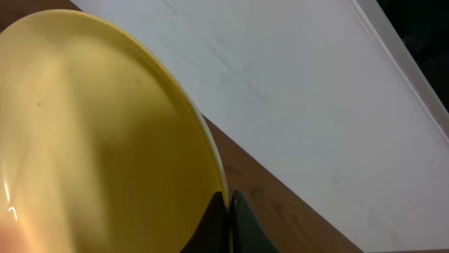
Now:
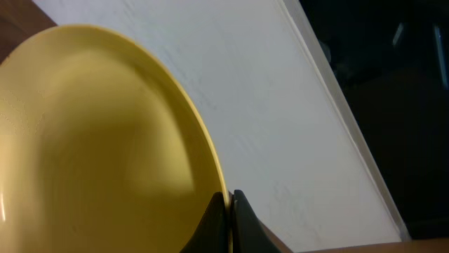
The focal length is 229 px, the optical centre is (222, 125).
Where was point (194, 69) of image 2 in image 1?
[239, 59]
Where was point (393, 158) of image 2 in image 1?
out of view
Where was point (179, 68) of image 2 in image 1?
[224, 60]
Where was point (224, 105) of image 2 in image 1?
[273, 94]
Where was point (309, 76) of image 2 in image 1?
[370, 50]
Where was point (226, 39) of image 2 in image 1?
[271, 21]
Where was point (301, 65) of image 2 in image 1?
[360, 39]
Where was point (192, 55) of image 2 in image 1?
[236, 45]
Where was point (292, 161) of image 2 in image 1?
[355, 150]
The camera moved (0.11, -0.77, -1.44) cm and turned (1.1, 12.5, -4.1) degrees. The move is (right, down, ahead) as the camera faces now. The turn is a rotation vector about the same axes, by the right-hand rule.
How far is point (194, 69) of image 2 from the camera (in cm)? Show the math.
Same point in image 1: (239, 59)
Lens distortion: small
With the camera's turn undone = (239, 59) rotated by (-1.1, -12.5, 4.1) degrees = (193, 63)
Disparity in y = 63 - 69 = -6 px, too small to triangulate
Depth ≈ 43.4 cm
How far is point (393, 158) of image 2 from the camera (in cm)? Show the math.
Same point in image 1: out of view, so can't triangulate
Depth ≈ 58.6 cm
